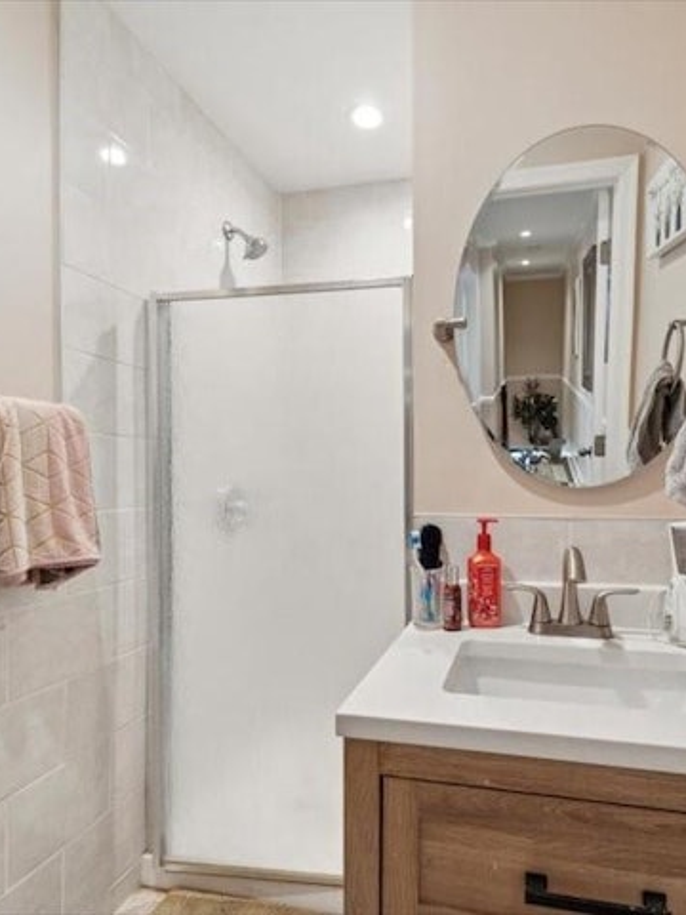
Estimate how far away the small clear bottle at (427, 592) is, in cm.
126.5
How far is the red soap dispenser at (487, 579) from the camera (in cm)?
124.4
